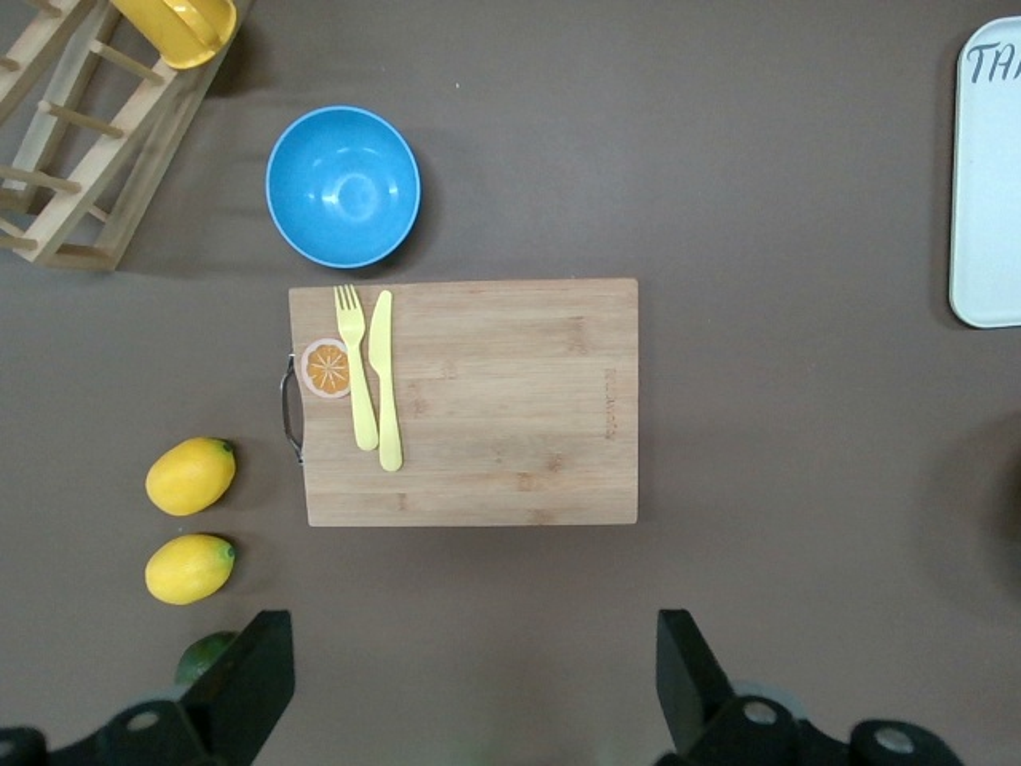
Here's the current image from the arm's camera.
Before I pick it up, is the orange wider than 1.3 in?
Yes.

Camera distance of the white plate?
21.8 in.

